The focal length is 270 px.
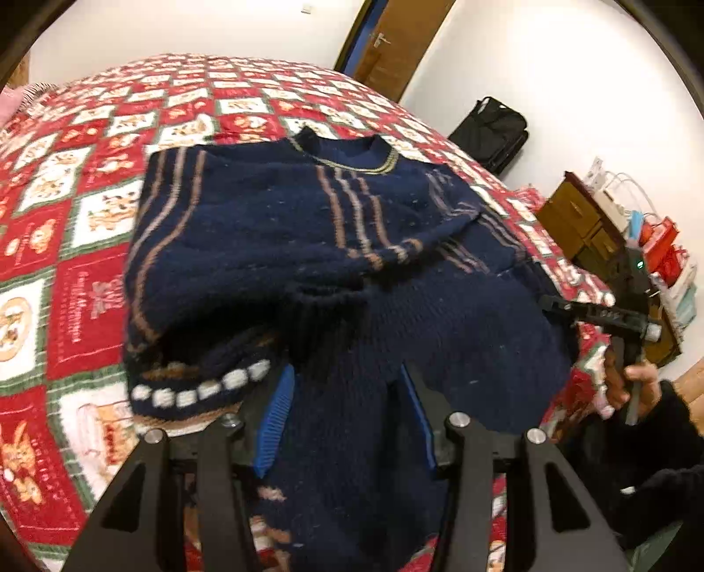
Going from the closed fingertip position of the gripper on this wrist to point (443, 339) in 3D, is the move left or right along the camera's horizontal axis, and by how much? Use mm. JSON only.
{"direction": "right", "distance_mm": 64}

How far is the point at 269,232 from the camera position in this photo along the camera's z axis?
15.4cm

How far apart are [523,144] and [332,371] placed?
2281mm

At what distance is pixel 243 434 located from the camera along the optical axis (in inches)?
2.81

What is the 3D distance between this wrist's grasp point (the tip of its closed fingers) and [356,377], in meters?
0.009

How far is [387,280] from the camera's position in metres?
0.174

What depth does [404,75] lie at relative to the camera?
1842 mm

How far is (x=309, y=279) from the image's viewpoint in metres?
0.125

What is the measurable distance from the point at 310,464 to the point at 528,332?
220 mm

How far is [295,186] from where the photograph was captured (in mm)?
199

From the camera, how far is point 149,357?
0.322ft

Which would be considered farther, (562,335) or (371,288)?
(562,335)

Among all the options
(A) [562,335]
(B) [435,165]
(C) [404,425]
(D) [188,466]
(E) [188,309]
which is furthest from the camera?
(B) [435,165]

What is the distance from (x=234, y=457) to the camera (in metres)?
0.062

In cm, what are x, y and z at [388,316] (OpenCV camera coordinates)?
(2.6, 0.9, 16.0)

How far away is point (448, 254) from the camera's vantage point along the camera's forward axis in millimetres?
237

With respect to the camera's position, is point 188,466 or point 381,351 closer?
point 188,466

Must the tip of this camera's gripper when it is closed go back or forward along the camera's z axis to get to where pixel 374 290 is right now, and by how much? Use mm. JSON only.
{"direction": "forward", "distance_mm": 33}

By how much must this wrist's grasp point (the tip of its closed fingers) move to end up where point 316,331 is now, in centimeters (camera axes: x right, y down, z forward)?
(-1.4, -2.0, 0.3)

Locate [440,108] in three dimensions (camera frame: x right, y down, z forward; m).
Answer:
(0.941, -1.880, 2.018)

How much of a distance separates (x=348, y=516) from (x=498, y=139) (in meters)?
2.311

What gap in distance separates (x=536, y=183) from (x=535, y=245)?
174.2cm

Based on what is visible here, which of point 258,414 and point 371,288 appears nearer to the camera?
point 258,414

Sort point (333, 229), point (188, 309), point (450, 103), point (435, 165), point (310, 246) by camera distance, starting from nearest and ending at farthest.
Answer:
1. point (188, 309)
2. point (310, 246)
3. point (333, 229)
4. point (435, 165)
5. point (450, 103)

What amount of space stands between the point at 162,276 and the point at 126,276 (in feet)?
0.090

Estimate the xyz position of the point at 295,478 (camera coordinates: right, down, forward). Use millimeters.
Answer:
(-22, 79, 100)

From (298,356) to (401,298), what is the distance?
0.255ft
